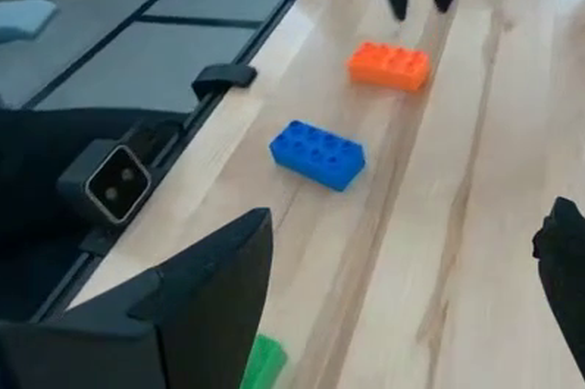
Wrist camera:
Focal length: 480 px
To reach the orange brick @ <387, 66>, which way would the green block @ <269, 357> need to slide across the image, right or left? right
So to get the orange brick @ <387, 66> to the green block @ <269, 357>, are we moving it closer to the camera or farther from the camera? closer
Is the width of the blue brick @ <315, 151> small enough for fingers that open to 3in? yes
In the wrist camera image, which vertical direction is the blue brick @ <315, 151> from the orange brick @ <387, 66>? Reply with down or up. down
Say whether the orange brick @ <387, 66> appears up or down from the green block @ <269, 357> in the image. up
